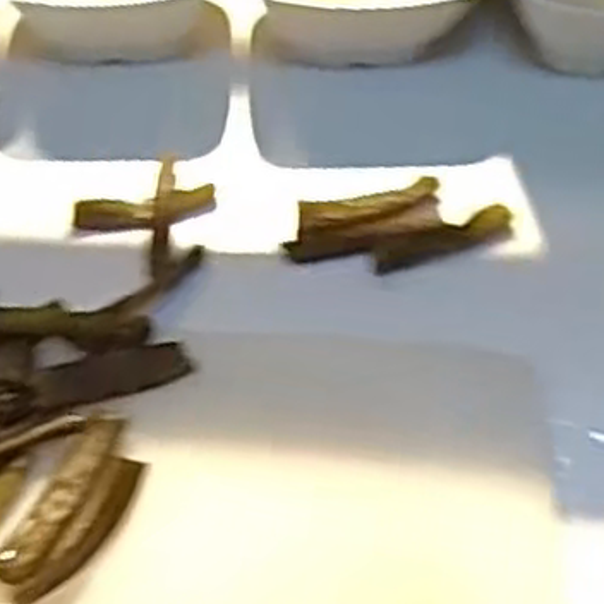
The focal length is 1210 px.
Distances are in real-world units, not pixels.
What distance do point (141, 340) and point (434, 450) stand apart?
14.9 cm

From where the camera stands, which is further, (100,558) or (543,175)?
(543,175)

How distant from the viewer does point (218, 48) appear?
29.63 inches

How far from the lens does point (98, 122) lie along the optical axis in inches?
28.29

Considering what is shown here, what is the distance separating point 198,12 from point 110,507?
35.6 cm

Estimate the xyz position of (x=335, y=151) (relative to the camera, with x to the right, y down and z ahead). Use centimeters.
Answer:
(1.9, -8.7, 70.2)

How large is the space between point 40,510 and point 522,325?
0.859 ft

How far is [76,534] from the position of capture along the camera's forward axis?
20.69 inches

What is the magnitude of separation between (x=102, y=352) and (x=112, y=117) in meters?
0.198

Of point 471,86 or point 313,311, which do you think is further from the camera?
point 471,86

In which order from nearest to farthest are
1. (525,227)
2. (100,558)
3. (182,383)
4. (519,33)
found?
1. (100,558)
2. (182,383)
3. (525,227)
4. (519,33)

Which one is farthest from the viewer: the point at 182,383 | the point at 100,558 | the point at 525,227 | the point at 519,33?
the point at 519,33

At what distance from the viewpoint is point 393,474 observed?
0.570 metres

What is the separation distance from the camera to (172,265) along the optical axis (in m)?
0.639

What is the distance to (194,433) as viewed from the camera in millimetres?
566

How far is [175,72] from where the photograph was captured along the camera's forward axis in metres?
0.744

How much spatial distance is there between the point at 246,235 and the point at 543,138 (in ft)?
0.610

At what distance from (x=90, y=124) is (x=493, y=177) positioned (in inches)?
9.42

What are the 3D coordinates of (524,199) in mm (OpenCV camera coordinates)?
(121, -57, 677)

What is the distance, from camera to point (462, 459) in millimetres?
579

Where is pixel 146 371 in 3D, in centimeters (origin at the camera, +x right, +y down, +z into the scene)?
(-7.5, 3.3, 57.9)

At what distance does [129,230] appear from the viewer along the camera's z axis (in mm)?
655
